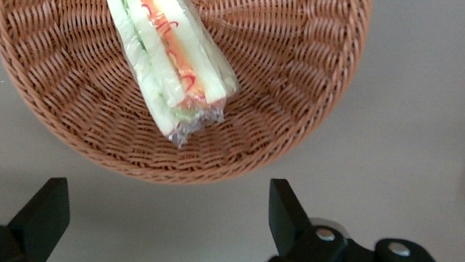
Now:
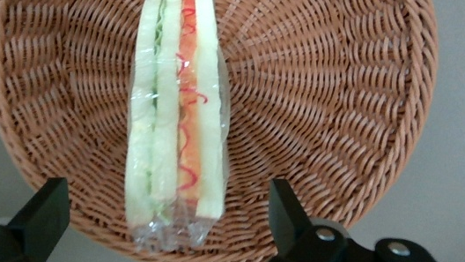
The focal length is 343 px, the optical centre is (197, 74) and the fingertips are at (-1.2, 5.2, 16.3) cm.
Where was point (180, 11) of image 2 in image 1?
out of view
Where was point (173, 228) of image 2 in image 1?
[194, 119]
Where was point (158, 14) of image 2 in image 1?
out of view
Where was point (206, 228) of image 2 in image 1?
[219, 107]
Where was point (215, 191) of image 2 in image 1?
[212, 79]
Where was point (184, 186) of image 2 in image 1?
[189, 87]
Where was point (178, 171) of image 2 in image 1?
[181, 80]
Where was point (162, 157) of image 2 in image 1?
[165, 78]
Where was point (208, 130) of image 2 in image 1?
[187, 41]
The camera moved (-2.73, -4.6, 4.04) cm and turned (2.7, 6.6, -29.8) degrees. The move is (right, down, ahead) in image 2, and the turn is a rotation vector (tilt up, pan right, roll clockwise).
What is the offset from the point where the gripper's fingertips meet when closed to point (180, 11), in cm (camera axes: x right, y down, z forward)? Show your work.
Same point in image 1: out of view, so can't triangulate
Depth by eye ≈ 21.6 cm
Right of the camera = (x - centre x) · depth / focal length = (180 - 197) · 21.6 / 343 = -1.1 cm
Down from the camera = (y - centre y) · depth / focal length = (11 - 74) · 21.6 / 343 = -4.0 cm
From the fingertips = (right, down, depth) - fingertips = (-1.1, -4.0, 21.6) - (-1.2, 5.2, 16.3) = (0.1, -9.2, 5.3) cm
Is that point where the fingertips would close? no
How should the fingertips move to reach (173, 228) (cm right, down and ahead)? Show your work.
Same point in image 1: (194, 119)
Lens distortion: small
With the camera's turn undone = (194, 119) rotated by (-2.7, -6.6, 29.8) degrees = (129, 118)
Shift in y = 118 - 228 = -110 px
Pixels from centre = 118 - 74 = 44 px
Depth = (focal length · move down - pixels from centre · move ahead) / shift = (343 · (-4.6) - 44 · 4.04) / (-110) = (-1577.8 - 177.76) / (-110) = -1755.56 / (-110) = 16.0 cm
Right of the camera = (x - centre x) · depth / focal length = (173 - 197) · 16.0 / 343 = -1.1 cm
Down from the camera = (y - centre y) · depth / focal length = (228 - 74) · 16.0 / 343 = 7.2 cm
From the fingertips = (right, down, depth) - fingertips = (-1.1, 7.2, 16.0) - (-1.2, 5.2, 16.3) = (0.1, 2.0, -0.3) cm
Is that point where the fingertips would close? no
